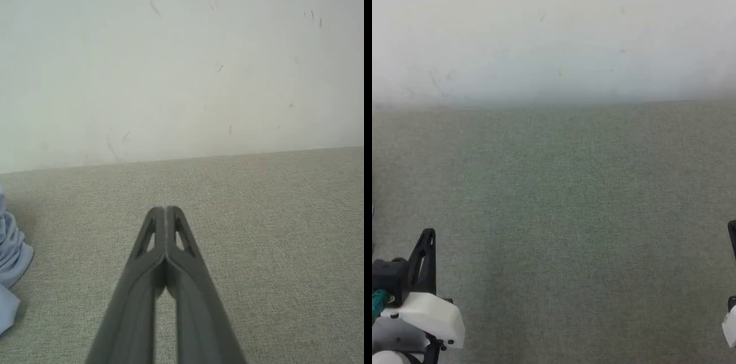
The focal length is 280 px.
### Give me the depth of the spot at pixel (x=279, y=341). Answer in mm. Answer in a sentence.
It's 217 millimeters away.

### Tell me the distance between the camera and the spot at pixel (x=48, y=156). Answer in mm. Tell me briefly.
609 millimeters from the camera.

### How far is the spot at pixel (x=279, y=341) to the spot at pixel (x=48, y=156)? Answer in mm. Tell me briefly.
Looks like 570 millimeters.

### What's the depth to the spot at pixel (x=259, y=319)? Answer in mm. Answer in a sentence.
It's 229 millimeters away.

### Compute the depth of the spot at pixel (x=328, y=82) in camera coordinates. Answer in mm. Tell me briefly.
556 millimeters or so.

